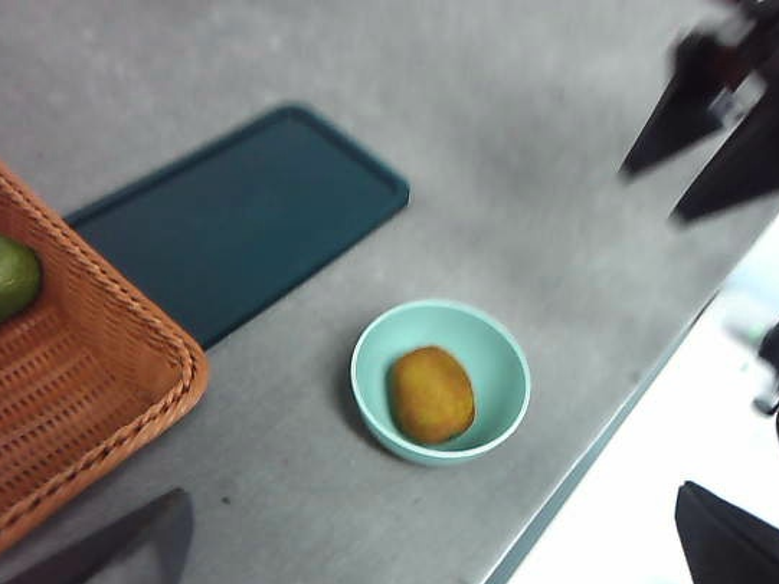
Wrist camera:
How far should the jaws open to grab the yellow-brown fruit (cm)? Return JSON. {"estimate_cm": 5.8}
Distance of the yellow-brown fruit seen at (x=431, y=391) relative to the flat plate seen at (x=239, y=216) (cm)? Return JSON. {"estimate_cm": 23.6}
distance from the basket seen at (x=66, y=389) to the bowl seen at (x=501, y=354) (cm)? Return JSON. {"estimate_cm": 28.9}
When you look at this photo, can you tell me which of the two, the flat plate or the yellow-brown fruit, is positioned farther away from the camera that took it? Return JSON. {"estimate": "flat plate"}
